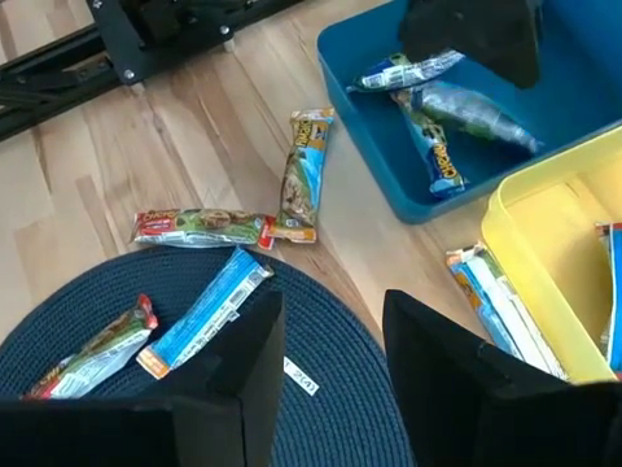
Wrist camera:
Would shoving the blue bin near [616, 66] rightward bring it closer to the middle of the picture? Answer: No
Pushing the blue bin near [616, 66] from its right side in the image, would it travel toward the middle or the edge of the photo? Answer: The middle
